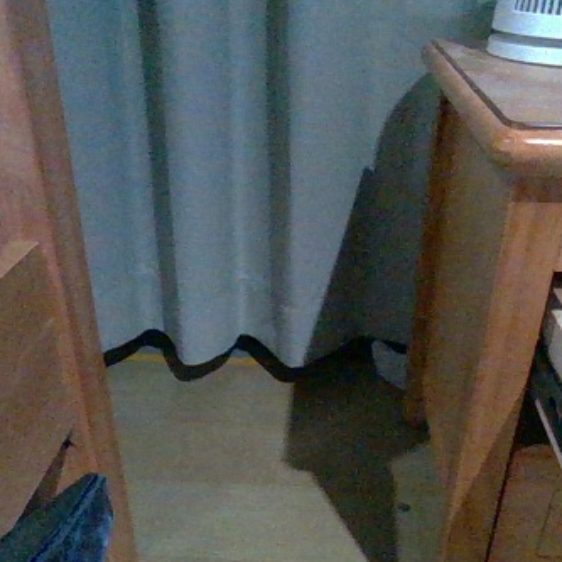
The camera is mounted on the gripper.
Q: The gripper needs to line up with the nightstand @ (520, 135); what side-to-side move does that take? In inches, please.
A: My estimate is 4.2 in right.
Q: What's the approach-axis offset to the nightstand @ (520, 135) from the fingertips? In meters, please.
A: 0.312 m or so.
